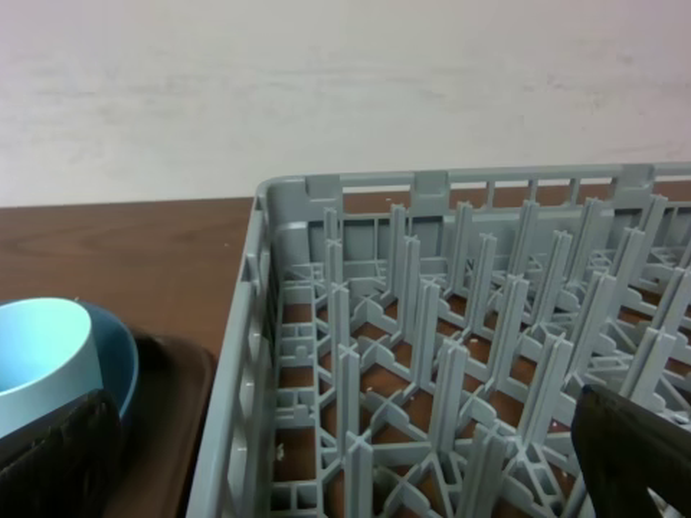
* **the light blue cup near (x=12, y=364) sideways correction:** Left: 18.9 centimetres
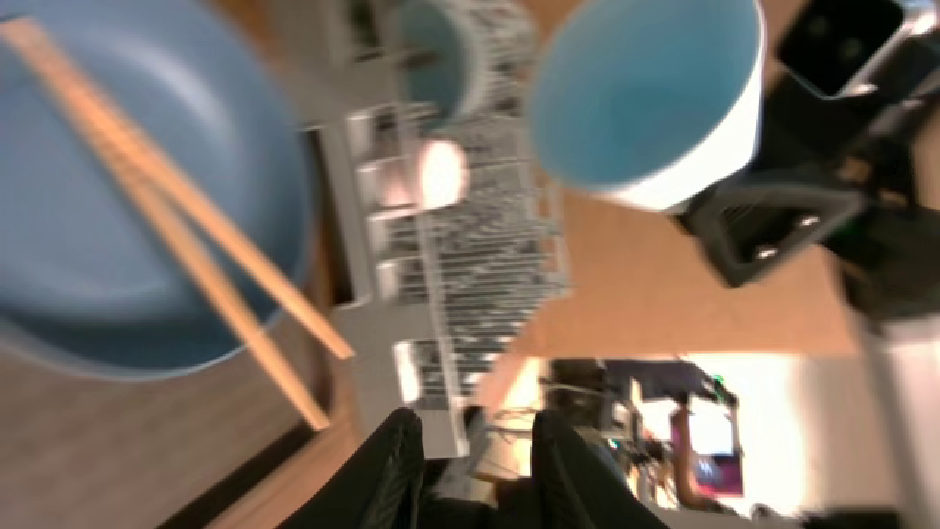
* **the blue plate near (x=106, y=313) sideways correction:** Left: 18.9 centimetres
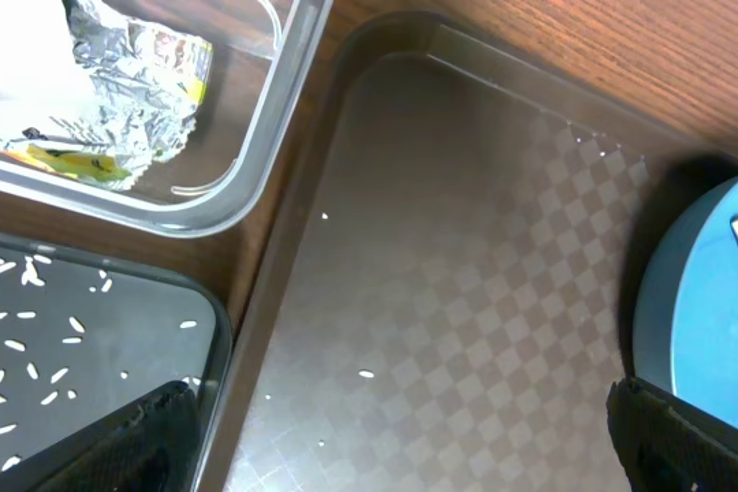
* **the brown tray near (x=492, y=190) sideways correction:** Right: 4.9 centimetres
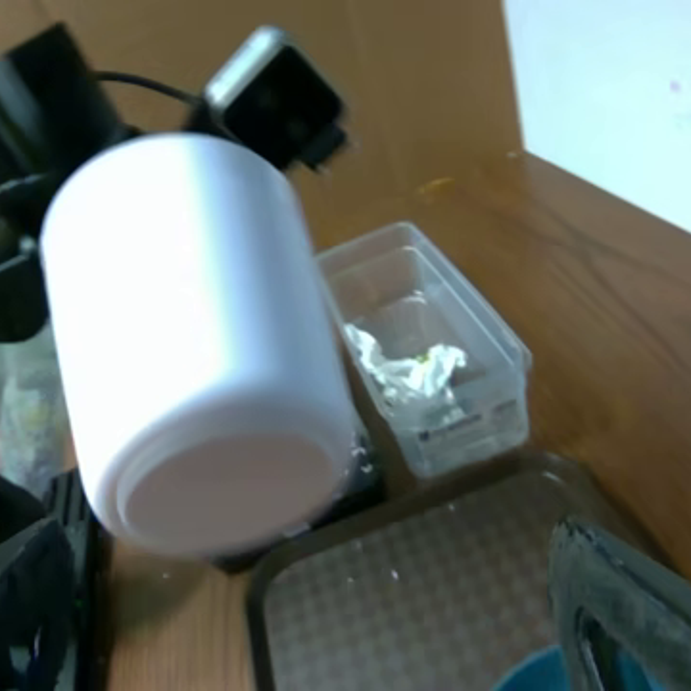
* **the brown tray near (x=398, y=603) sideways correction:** Right: 7.7 centimetres
